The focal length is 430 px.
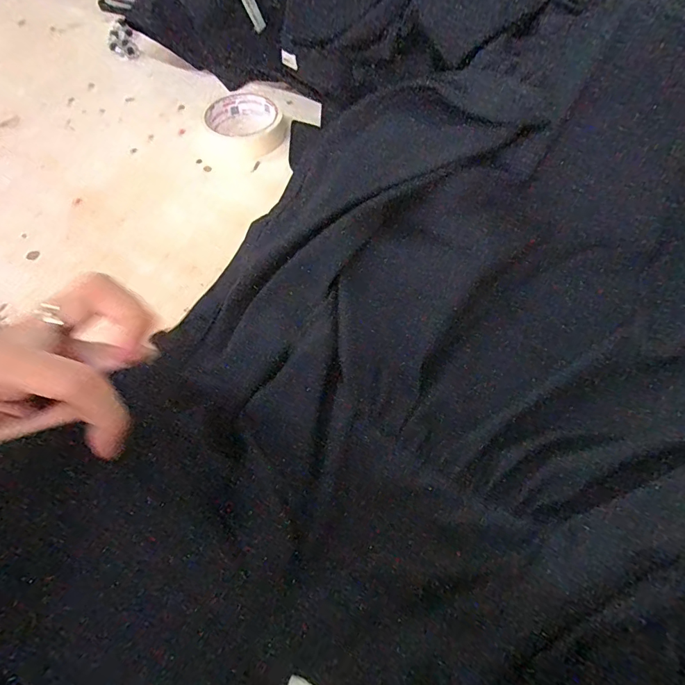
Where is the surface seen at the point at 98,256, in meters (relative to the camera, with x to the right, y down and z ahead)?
(-0.235, -0.083, 0.415)

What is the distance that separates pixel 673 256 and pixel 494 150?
0.176 metres

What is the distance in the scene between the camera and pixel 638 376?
31.7 centimetres

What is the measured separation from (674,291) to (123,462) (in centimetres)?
45.1

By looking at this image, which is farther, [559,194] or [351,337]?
[559,194]

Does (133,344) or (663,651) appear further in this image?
(663,651)

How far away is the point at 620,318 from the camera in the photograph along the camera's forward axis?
34.4cm

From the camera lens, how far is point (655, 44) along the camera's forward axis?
0.428 metres

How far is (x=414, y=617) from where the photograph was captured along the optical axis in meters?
0.307

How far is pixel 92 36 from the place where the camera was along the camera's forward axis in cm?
61.9

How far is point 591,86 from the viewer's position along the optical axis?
41.5 cm

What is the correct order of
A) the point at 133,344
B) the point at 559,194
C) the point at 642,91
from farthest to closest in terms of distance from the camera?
the point at 642,91, the point at 559,194, the point at 133,344

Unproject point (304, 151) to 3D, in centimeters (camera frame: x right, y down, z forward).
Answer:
(-4.1, -20.6, 46.4)

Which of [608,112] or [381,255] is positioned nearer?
[381,255]

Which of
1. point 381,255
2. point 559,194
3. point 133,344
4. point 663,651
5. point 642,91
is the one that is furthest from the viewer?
point 642,91

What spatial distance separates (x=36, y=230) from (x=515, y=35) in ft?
1.807

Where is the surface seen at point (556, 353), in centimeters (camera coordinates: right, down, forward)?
(16.5, 0.9, 33.3)

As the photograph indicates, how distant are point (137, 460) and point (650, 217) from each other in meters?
0.473

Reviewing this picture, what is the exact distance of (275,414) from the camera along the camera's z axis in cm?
31.4

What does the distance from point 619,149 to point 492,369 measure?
10.35 inches

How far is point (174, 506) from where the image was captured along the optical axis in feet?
1.130

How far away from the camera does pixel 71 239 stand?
42.4 centimetres

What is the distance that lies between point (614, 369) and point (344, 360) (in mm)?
203
